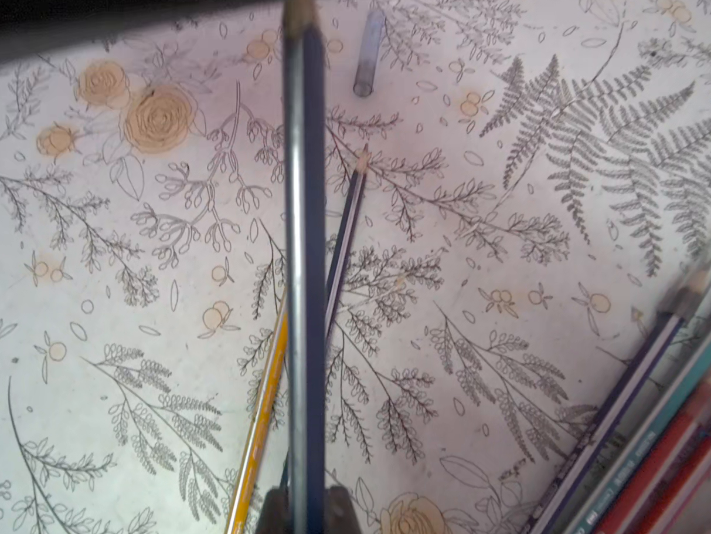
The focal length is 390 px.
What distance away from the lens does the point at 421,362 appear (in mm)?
175

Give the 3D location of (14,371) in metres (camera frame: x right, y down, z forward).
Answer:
(-0.156, 0.045, 0.160)

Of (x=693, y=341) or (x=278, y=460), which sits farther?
(x=693, y=341)

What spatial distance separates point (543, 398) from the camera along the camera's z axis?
0.17m

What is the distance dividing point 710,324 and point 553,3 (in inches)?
6.71

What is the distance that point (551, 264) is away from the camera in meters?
0.19

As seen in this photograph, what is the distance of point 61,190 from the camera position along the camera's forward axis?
0.613 feet

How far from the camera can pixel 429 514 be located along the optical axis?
0.517ft

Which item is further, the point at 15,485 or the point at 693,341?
the point at 693,341

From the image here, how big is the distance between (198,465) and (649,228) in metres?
0.23

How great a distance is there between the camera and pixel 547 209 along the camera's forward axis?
20.2 centimetres

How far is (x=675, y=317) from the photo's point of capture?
183 mm

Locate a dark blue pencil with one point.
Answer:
(305, 250)

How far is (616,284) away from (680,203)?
52mm

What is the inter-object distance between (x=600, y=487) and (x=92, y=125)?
0.920ft

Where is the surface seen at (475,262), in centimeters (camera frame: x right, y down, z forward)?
(5.4, -0.1, 19.1)

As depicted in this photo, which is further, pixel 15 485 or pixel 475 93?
pixel 475 93

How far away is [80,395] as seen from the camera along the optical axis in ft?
0.52
